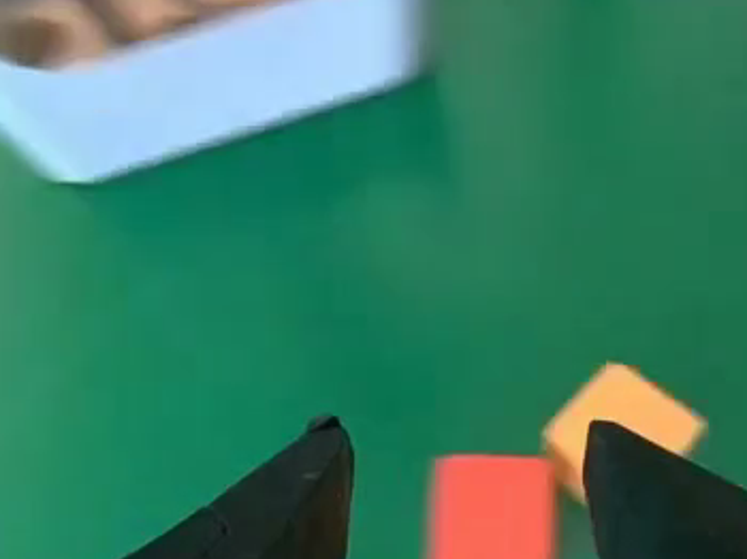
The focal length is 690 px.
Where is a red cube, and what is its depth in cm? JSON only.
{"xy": [489, 555], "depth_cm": 17.8}
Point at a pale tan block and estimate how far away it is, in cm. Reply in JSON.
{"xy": [617, 397], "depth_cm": 18.8}
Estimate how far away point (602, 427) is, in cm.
10.3
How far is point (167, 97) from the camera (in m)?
0.272
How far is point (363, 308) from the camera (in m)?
0.247
